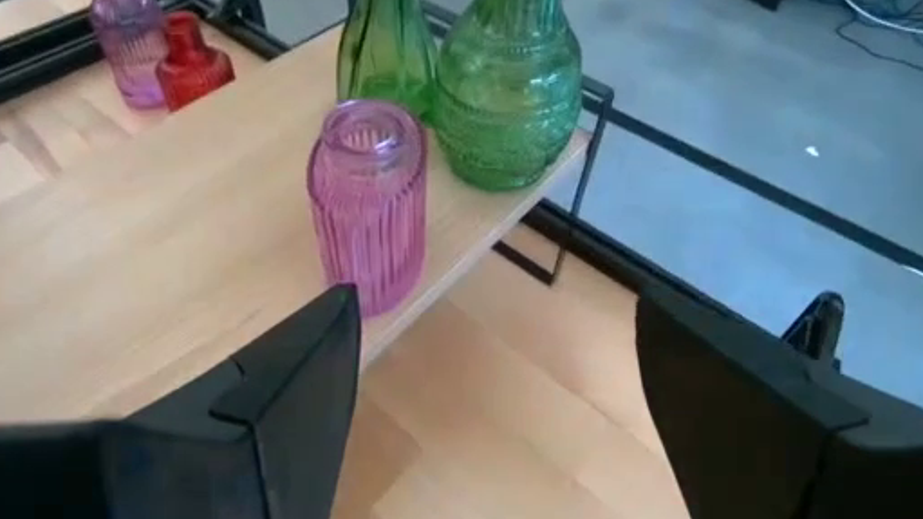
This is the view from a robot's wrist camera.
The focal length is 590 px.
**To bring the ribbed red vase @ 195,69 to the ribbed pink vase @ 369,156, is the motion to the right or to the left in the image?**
Right.

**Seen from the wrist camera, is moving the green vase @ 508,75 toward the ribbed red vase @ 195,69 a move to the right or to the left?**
Left.

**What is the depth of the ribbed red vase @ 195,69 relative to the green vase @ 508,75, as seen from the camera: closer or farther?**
Farther.

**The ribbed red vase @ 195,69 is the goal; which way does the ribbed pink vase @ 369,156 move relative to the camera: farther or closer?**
Farther.

